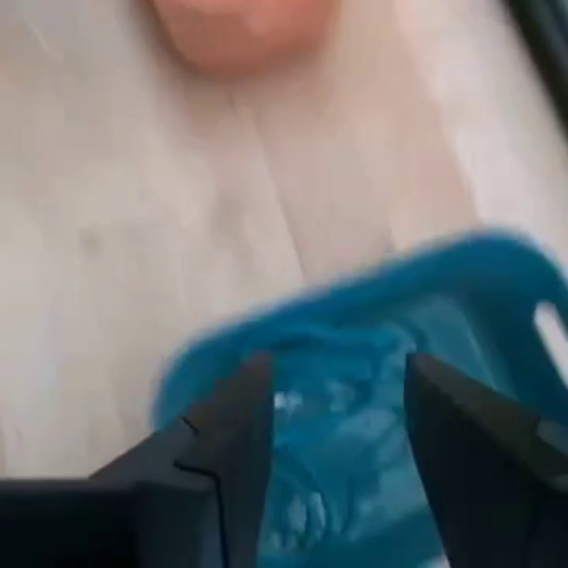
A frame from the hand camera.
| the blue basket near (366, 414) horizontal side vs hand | right |
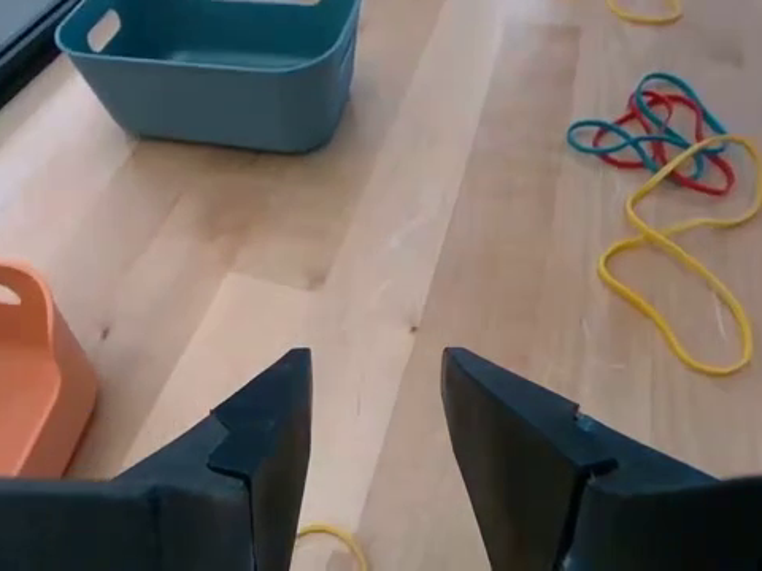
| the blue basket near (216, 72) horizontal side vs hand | left |
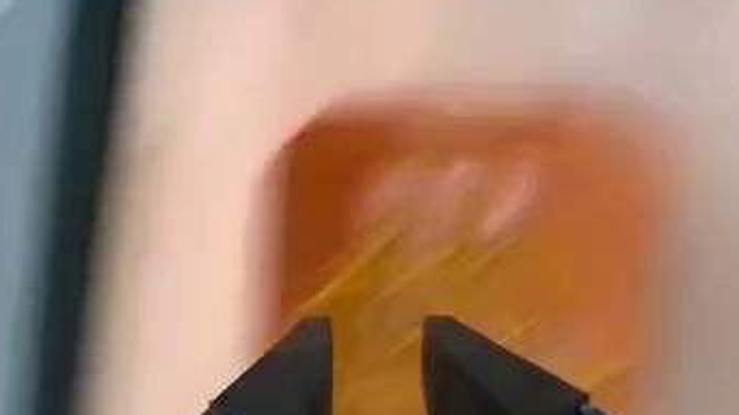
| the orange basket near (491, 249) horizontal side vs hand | right |
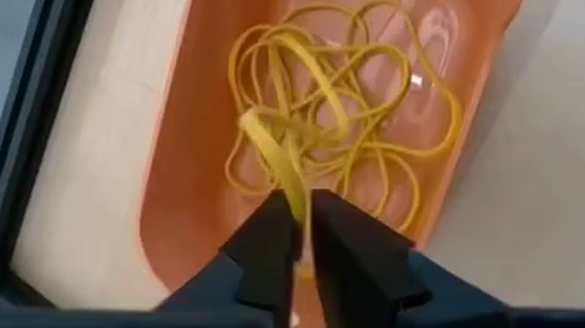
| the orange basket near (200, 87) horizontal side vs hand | left |
